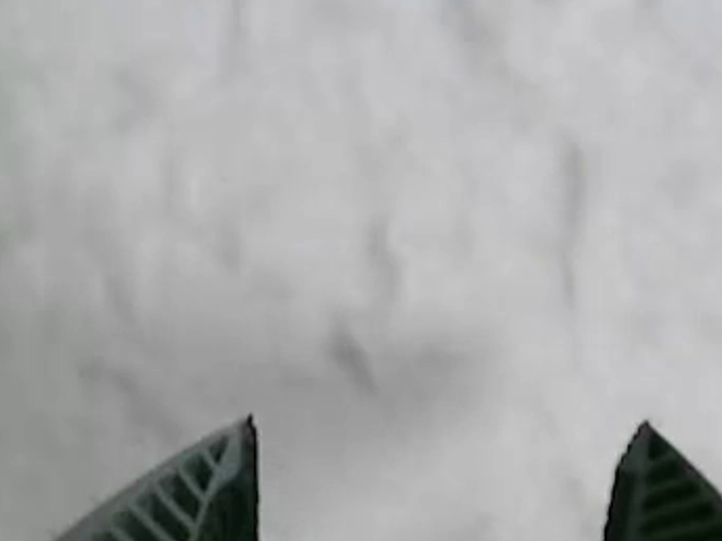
Quick one: depth of the table at pixel <273, 91>?
(A) 0.244 m
(B) 0.140 m
(C) 0.426 m
(D) 0.743 m
-> (B)
I need to know if pixel <326, 344> is closer than 0.1 m to the camera.
(A) No
(B) Yes
-> (A)
What's the distance to pixel <315, 74> from the camera position?
(A) 0.139 m
(B) 0.076 m
-> (A)
Find the depth of pixel <156, 97>.
(A) 0.627 m
(B) 1.322 m
(C) 0.297 m
(D) 0.141 m
-> (D)
How far back from the lens is pixel <213, 112>?
(A) 0.085 m
(B) 0.382 m
(C) 0.140 m
(D) 0.231 m
-> (C)
Estimate the distance between the camera and pixel <462, 445>.
(A) 0.139 m
(B) 0.293 m
-> (A)
